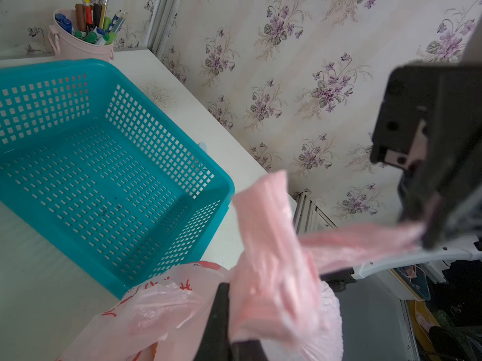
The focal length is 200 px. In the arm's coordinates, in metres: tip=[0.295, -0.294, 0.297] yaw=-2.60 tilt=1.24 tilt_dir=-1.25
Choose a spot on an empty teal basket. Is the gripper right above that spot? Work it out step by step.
Empty teal basket: pixel (38, 78)
Where the gripper would land: (120, 340)
Offset right in the picture ≈ -0.224 m
Offset up in the picture ≈ 0.279 m
Picture right, in the arm's axes = (cos(yaw), sin(yaw)) = (cos(-2.60), sin(-2.60)) = (-0.857, -0.516)
Picture up, in the arm's axes = (-sin(yaw), cos(yaw)) = (0.516, -0.857)
Move = offset right × picture right + offset up × picture up = -0.224 × (-0.857, -0.516) + 0.279 × (0.516, -0.857) = (0.336, -0.124) m
Target = tip + move = (0.295, -0.294) + (0.336, -0.124) = (0.631, -0.418) m
Length of the move = √(0.336² + (-0.124)²) = 0.358 m
Lined up (within 0.02 m)? 0.358 ≥ 0.02, so no
